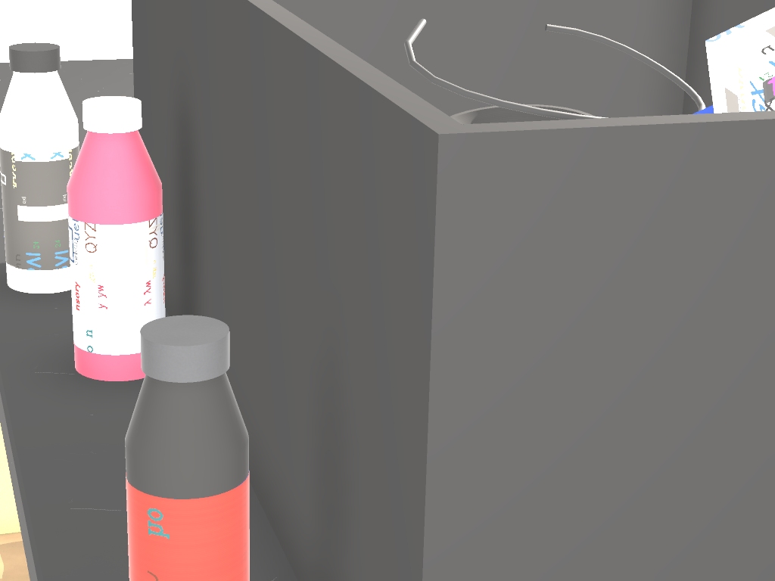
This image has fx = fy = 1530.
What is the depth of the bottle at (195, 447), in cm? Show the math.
True span ≈ 4.2 cm
Edge pixels: (125, 449), (248, 447)
Apparent span = √((248 - 125)² + (449 - 447)²) = 123 px
Depth = focal length · true span / apparent span = 1530 · 4.2 / 123 = 52.2 cm
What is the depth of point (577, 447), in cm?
45.4
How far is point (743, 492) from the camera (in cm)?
47.7
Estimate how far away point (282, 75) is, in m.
0.58
